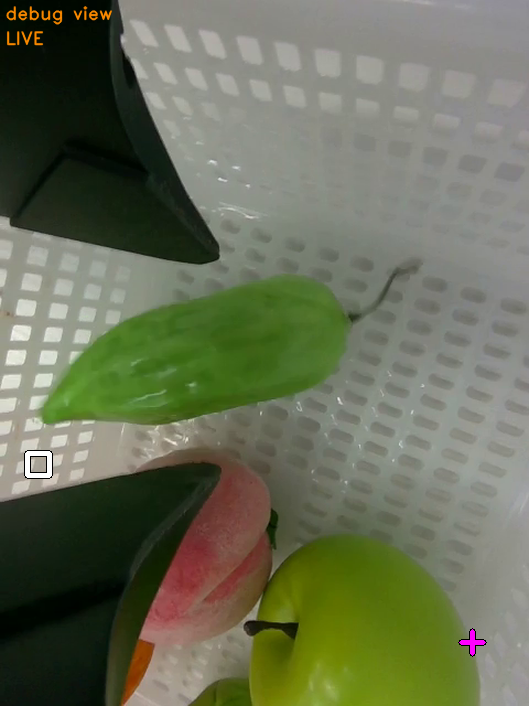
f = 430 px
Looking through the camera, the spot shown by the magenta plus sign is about 183 mm away.
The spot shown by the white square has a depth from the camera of 197 mm.
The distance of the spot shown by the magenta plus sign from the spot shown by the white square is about 207 mm.
